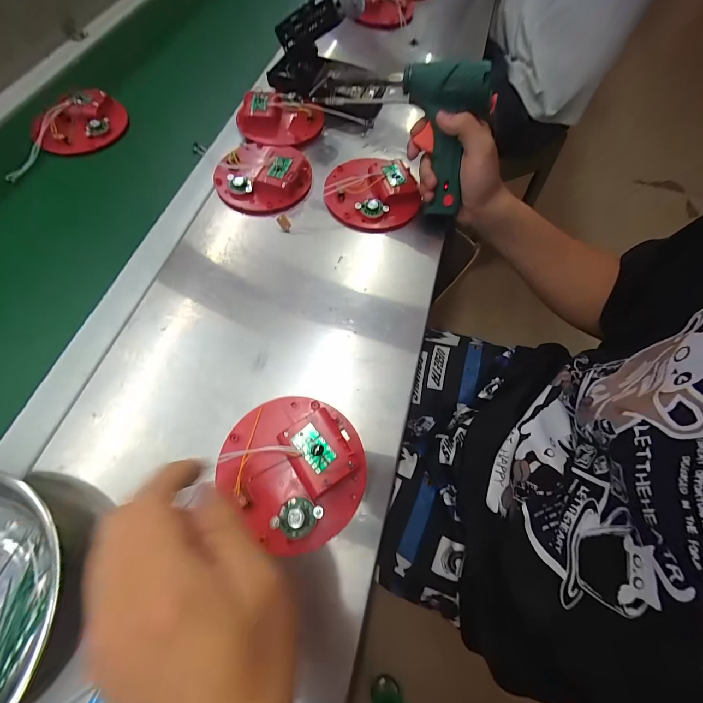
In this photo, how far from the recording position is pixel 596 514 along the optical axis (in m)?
0.278

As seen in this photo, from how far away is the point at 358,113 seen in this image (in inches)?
17.97

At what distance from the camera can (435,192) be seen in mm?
368

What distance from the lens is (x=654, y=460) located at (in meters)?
0.228

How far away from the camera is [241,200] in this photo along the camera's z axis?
393 mm

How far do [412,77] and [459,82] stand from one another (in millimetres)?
51

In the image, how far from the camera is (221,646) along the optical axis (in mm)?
125

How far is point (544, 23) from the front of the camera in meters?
0.654

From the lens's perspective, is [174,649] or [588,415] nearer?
[174,649]

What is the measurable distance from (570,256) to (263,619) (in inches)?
17.73

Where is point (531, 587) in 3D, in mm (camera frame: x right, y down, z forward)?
(158, 207, 279)

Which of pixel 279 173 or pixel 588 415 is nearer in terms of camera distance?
pixel 588 415

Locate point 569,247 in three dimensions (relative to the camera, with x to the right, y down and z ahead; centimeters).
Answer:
(25.9, -12.4, 37.8)

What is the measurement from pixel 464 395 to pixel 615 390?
159 mm

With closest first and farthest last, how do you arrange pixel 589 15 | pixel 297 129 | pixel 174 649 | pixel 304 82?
pixel 174 649 < pixel 297 129 < pixel 304 82 < pixel 589 15

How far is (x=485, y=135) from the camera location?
1.081 feet

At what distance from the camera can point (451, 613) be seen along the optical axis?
0.348 m

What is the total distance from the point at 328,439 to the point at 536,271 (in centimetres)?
32.6

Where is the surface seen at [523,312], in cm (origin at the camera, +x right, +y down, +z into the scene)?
(56.0, -12.7, 103.4)

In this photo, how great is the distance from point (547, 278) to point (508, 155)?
0.588 metres

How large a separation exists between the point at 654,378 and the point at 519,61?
817mm

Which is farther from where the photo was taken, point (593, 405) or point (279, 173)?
point (279, 173)

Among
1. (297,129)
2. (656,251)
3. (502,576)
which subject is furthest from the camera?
(297,129)
